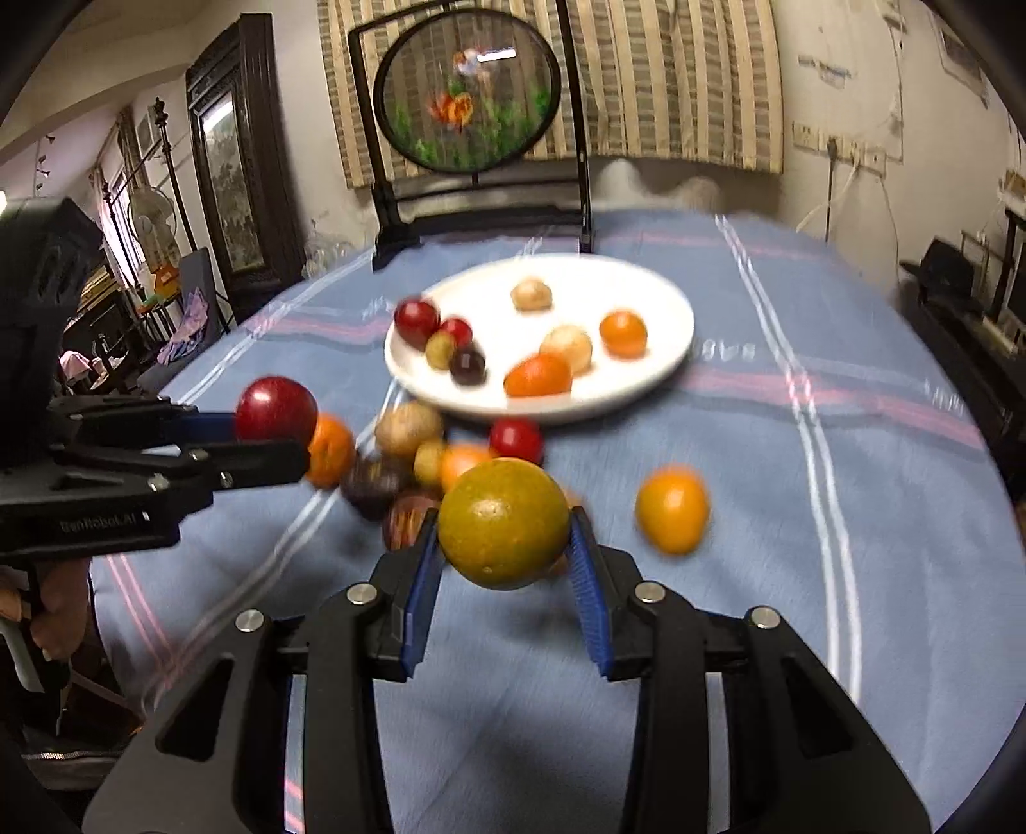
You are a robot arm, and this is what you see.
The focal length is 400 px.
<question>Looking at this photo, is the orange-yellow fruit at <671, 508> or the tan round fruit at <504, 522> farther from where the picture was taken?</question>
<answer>the orange-yellow fruit</answer>
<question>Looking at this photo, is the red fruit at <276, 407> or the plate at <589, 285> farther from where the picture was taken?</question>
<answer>the plate</answer>
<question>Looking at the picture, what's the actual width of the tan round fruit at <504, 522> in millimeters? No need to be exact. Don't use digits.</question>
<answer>thirty-four millimetres</answer>
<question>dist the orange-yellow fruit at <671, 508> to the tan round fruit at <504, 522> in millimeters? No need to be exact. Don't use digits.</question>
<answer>one hundred three millimetres</answer>
